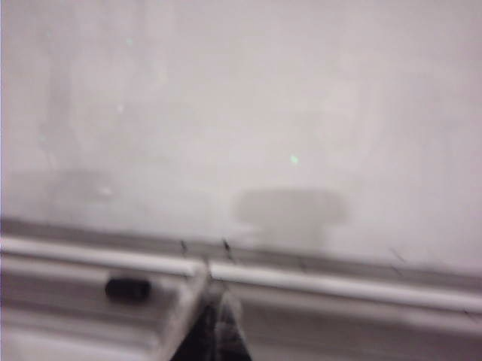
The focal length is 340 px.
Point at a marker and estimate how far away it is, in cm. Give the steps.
Pixel: (129, 289)
Edges: (105, 291), (151, 291)
Size in the image = 151 − 105 = 46 px
True size ≈ 3.8 cm
Depth = focal length × true size ÷ size in the image = 340 × 3.8 ÷ 46 = 28.1 cm
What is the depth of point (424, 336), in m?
0.258
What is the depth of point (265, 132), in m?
0.242
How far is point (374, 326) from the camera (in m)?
0.266
